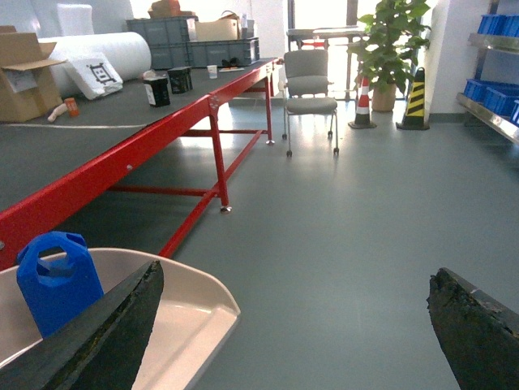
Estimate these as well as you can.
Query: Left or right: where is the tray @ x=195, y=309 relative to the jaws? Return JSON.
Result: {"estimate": "left"}
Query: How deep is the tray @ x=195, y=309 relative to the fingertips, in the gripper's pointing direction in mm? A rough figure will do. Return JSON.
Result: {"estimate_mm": 119}
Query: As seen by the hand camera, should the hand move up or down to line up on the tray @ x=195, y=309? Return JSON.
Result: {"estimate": "down"}
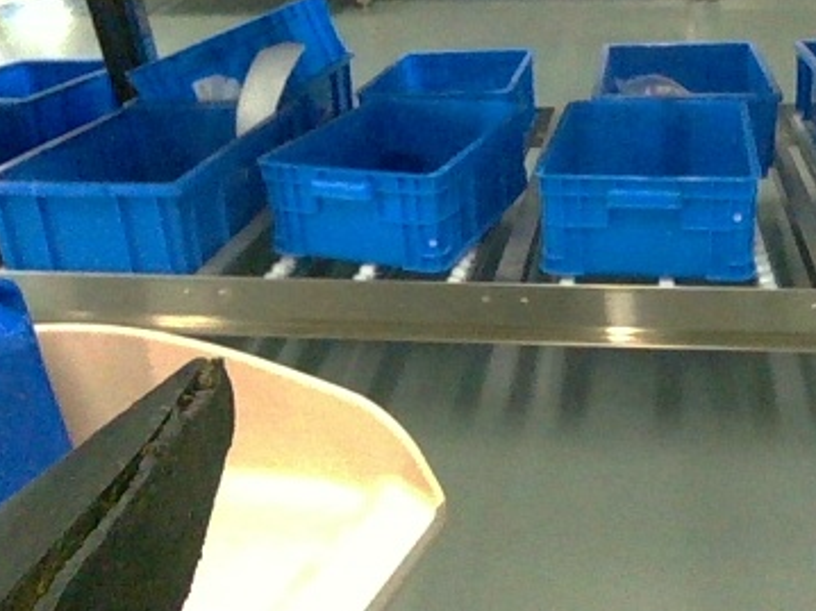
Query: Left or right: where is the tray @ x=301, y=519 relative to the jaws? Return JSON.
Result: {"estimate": "left"}
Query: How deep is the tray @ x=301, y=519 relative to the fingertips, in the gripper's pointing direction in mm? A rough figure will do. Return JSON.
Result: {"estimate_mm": 108}
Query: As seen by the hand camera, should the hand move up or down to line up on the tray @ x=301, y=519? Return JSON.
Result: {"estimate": "down"}
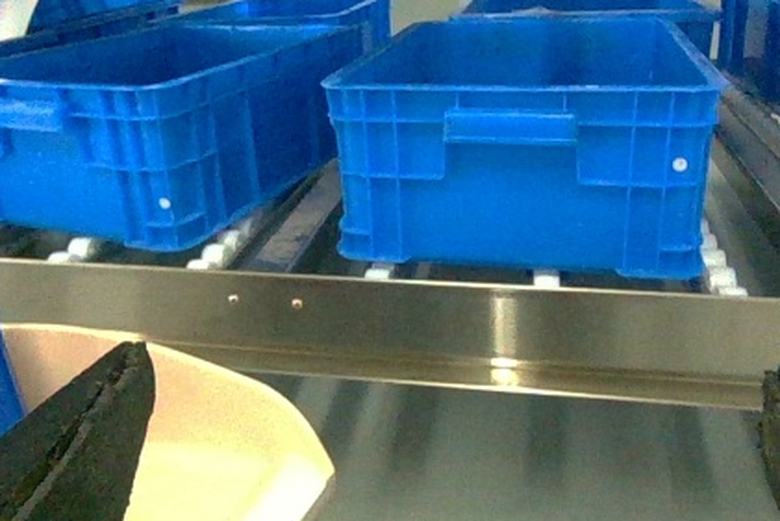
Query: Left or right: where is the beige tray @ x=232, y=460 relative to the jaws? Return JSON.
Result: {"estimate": "left"}
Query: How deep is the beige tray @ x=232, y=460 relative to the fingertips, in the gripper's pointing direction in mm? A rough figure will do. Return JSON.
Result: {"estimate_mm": 112}
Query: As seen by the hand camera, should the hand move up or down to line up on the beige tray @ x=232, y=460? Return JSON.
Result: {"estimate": "down"}
